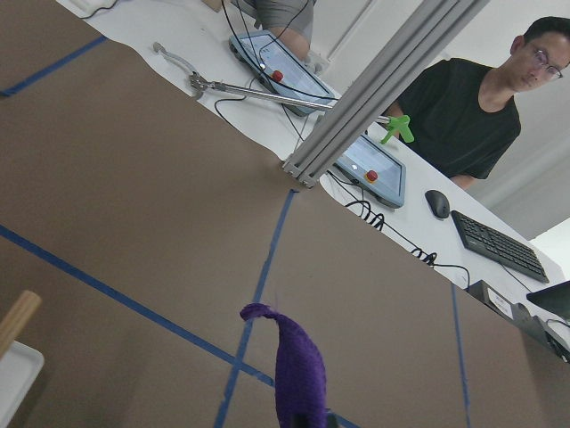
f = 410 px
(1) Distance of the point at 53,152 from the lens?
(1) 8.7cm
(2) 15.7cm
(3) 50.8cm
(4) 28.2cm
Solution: 3
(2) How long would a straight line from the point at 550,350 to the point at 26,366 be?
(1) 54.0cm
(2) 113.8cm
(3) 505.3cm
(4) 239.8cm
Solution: 2
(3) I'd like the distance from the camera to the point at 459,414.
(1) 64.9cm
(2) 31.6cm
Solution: 1
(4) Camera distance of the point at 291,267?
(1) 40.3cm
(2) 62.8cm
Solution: 2
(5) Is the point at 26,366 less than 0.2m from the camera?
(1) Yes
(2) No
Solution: 2
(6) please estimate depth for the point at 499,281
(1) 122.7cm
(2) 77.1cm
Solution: 1
